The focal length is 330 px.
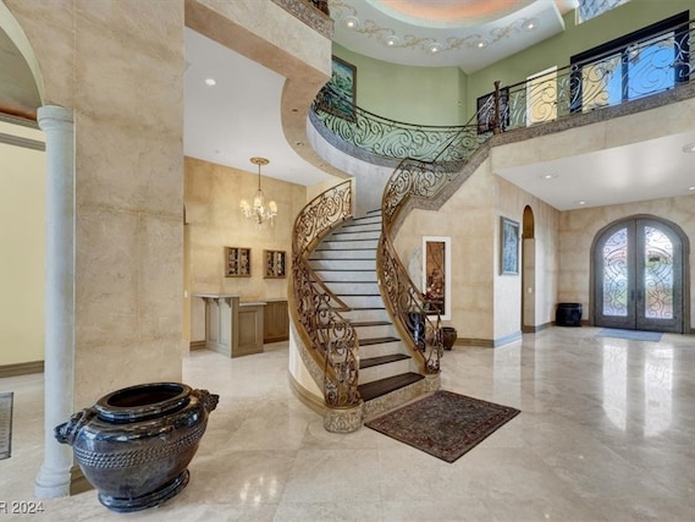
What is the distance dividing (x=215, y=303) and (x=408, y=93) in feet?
24.2

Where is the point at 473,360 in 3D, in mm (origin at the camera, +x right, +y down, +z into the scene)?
(2190, 1705, 5587)

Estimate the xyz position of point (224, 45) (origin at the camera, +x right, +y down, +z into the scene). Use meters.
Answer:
(-1.24, -2.19, 3.45)

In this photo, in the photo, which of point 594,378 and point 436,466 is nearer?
point 436,466

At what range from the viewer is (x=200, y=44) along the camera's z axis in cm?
347

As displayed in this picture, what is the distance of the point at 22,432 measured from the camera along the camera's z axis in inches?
127

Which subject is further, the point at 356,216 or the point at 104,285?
the point at 356,216

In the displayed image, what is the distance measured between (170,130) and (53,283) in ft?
4.40

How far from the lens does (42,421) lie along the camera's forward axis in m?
3.50

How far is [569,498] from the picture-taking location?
2.06m

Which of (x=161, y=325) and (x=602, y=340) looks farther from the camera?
(x=602, y=340)

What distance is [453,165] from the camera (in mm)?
7775

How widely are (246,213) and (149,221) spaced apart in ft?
14.1

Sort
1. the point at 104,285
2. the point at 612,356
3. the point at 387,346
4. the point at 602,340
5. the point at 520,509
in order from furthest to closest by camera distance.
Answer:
the point at 602,340 > the point at 612,356 > the point at 387,346 > the point at 104,285 > the point at 520,509

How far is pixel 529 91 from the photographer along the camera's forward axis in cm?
854

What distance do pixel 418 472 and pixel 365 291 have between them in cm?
298

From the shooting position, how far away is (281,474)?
243cm

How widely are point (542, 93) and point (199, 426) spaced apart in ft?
34.1

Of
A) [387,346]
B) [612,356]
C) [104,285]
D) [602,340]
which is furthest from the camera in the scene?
[602,340]

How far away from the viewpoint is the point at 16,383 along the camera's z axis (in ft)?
15.4

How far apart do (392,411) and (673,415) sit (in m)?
2.88

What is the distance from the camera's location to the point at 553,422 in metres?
3.14

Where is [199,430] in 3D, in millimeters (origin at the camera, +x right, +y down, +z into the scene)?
(-936, 1086, 2173)
